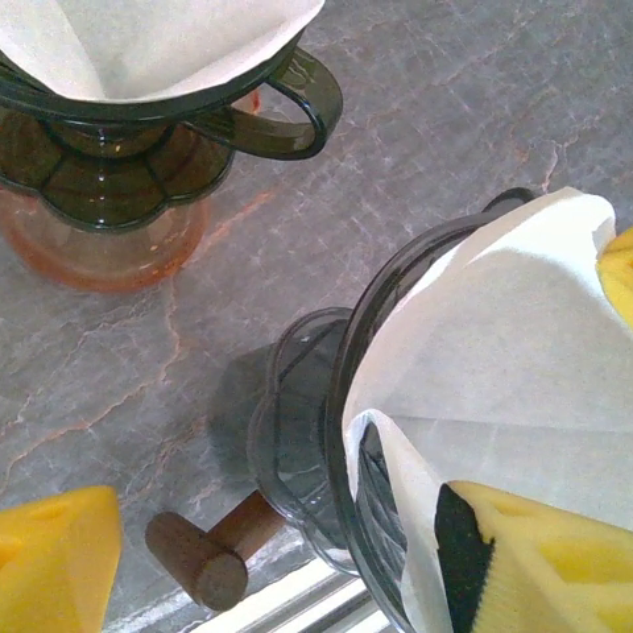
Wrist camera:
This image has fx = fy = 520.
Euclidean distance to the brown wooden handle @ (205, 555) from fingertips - 0.09 meters
